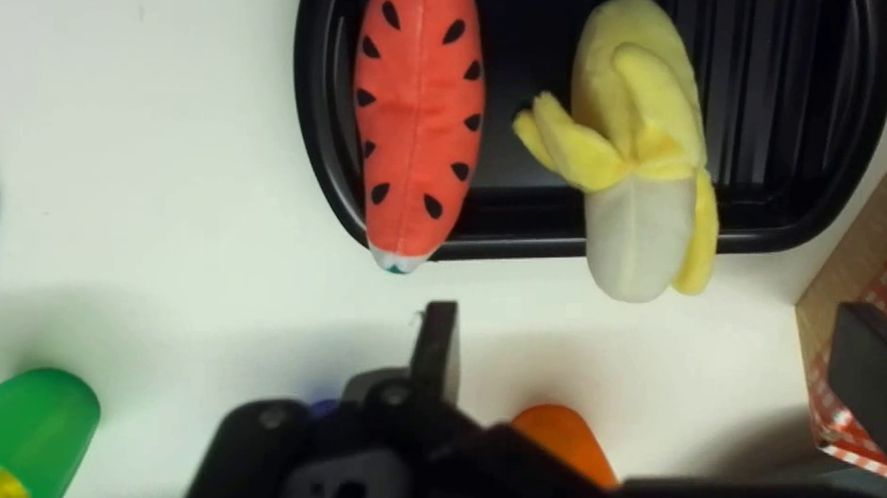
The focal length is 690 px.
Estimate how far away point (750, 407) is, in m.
0.398
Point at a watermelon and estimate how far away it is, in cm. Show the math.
Position in the image: (419, 68)
Edges: (355, 104), (484, 104)
Size in the image = 484 - 355 = 129 px
Actual size ≈ 5.4 cm
Distance = focal length * actual size / size in the image = 690 * 5.4 / 129 = 28.9 cm
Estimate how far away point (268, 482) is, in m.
0.094
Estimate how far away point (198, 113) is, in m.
0.336
